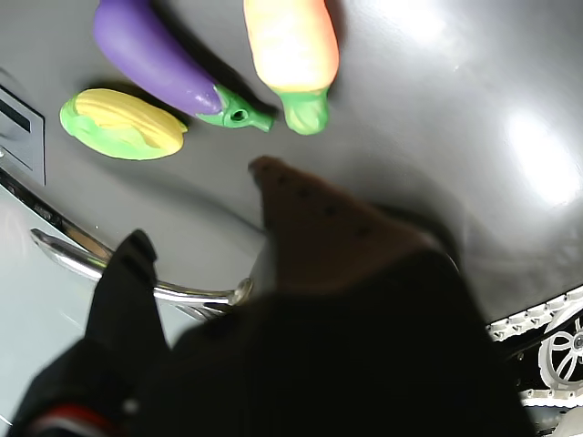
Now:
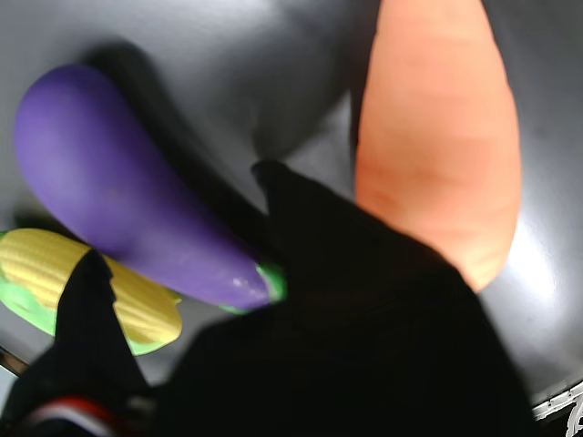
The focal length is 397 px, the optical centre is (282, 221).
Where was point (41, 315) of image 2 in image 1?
[97, 134]
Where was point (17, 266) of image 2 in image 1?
[86, 105]
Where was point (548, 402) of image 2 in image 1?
[525, 312]
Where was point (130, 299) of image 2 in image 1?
[151, 121]
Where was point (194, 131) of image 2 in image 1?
[184, 19]
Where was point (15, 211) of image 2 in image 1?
[91, 80]
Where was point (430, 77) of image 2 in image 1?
out of view
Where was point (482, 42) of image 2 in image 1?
out of view
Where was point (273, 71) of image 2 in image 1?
out of view
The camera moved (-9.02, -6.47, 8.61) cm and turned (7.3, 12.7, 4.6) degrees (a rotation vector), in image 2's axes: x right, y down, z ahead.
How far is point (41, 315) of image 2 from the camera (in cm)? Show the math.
In image 1: (97, 134)
Lens distortion: too large to triangulate
Depth by eye ≈ 15.1 cm
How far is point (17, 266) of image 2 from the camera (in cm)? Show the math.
In image 1: (86, 105)
Lens distortion: too large to triangulate
Depth by eye ≈ 14.6 cm
